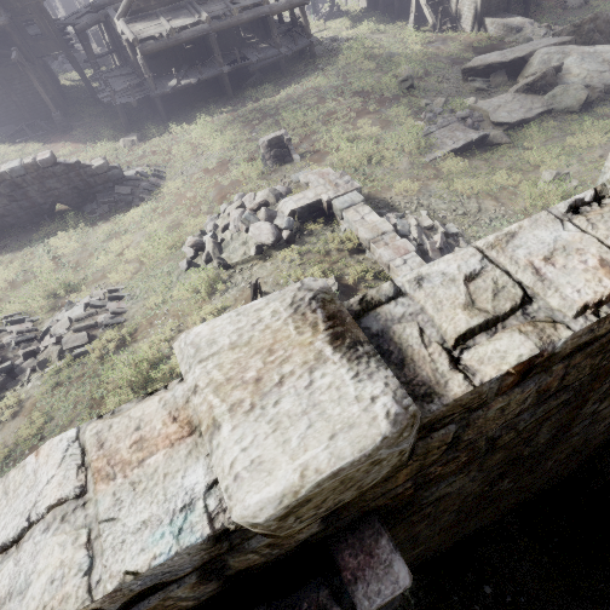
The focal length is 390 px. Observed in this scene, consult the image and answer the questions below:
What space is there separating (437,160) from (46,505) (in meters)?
17.2

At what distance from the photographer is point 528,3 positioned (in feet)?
99.7

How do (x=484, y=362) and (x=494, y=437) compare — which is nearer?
(x=484, y=362)

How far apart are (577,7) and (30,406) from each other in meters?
43.9

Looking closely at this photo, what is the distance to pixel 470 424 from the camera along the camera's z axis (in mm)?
1667

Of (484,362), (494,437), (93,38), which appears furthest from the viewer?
(93,38)

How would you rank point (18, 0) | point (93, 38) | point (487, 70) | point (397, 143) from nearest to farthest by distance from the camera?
point (397, 143), point (487, 70), point (18, 0), point (93, 38)

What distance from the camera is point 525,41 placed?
81.2 ft

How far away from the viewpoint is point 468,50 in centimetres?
2741

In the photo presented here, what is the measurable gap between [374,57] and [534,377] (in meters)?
29.9

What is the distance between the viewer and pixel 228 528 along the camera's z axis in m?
1.24

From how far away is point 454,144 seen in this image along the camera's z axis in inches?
641

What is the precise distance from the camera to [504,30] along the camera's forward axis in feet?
91.8

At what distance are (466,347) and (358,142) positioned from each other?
1593 cm

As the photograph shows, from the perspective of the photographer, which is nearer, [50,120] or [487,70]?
[487,70]

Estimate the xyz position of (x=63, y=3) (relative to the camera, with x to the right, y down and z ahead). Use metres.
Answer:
(-30.19, -37.90, 53.44)

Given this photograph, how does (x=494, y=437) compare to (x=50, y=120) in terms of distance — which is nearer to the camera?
(x=494, y=437)

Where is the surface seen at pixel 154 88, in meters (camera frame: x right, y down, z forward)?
(-9.19, -13.25, 25.46)

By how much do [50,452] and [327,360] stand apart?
1111 mm

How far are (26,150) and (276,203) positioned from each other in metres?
21.7

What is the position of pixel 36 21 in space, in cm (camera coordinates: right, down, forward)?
(-1720, -1825, 2746)

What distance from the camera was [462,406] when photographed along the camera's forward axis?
145 cm

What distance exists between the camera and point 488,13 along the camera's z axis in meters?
29.4
